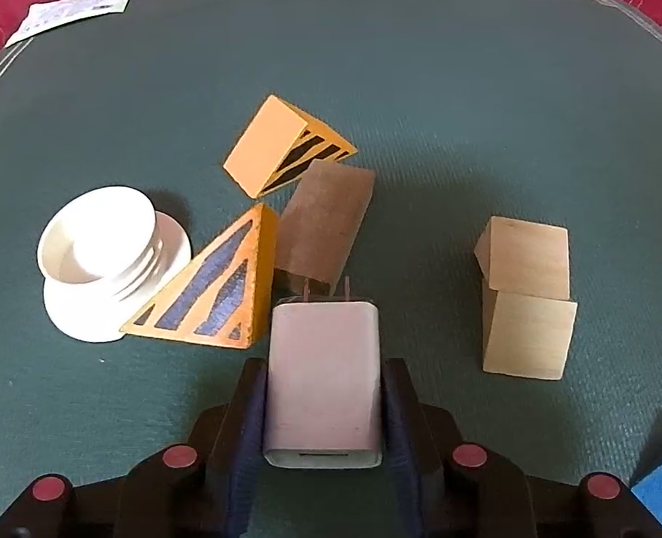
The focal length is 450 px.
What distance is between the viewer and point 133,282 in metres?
0.141

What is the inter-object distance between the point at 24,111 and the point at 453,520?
344 millimetres

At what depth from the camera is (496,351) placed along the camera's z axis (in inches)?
5.48

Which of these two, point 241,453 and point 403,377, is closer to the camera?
point 241,453

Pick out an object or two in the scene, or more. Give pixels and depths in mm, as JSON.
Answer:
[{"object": "paper packet", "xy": [75, 8], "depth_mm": 375}, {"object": "white wall charger", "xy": [324, 383], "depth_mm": 111}, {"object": "saucer", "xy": [83, 315], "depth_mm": 142}, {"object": "brown block", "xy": [324, 216], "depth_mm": 165}]

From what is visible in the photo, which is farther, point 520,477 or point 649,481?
point 649,481

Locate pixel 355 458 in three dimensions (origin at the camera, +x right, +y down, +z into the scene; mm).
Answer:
(6, 48, 106)

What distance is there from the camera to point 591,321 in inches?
5.97

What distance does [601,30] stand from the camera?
0.345 meters

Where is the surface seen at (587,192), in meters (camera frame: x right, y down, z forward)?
(0.128, -0.037, 0.196)

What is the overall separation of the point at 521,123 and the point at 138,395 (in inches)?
9.18

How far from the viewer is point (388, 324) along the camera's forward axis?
0.153m

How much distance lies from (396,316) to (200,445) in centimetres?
8.8

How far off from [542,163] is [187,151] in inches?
7.17

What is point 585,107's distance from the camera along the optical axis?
0.813 ft

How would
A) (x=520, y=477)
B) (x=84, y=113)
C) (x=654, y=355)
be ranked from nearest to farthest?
(x=520, y=477), (x=654, y=355), (x=84, y=113)

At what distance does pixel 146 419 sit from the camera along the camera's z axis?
0.428ft

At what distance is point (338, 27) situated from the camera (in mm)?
308
